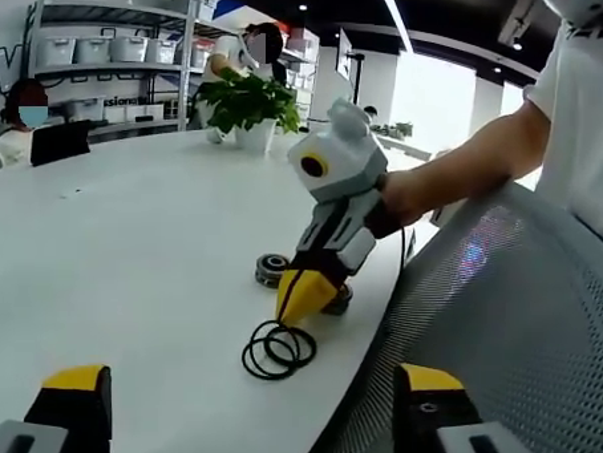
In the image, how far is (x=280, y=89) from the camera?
91.5cm

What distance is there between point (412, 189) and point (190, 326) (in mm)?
255

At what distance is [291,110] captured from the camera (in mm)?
936

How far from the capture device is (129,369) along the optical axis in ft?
0.54

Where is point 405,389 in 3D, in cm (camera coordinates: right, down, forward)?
(4.0, 5.8, 8.5)

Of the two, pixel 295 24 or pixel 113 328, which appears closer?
pixel 113 328

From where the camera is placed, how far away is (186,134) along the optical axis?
4.006 feet

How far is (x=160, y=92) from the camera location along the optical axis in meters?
2.55

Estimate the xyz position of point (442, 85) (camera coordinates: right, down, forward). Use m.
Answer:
(2.916, -2.804, 4.612)

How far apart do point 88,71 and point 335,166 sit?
2472 mm

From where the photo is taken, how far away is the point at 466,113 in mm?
4574

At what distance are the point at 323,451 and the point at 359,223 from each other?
6.93 inches

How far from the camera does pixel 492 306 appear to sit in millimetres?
194

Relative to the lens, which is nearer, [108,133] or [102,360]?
[102,360]

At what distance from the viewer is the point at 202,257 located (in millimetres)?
326

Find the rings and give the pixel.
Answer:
(278, 348)

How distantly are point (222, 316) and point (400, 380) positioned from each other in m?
0.19
